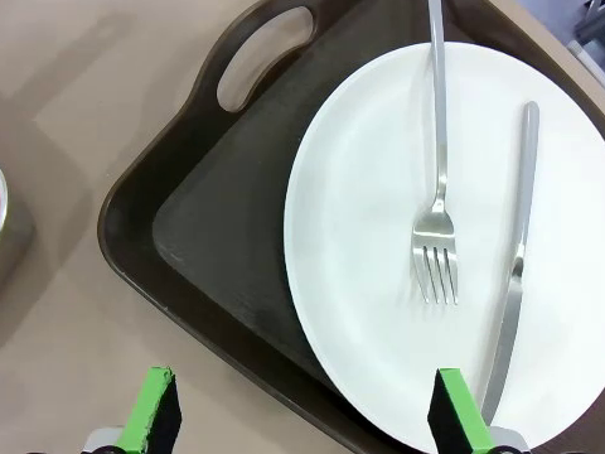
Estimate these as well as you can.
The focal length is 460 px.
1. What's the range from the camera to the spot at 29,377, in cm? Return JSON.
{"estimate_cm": 20.9}
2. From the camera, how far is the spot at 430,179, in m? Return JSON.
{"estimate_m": 0.263}
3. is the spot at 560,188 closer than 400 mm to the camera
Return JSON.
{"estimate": true}
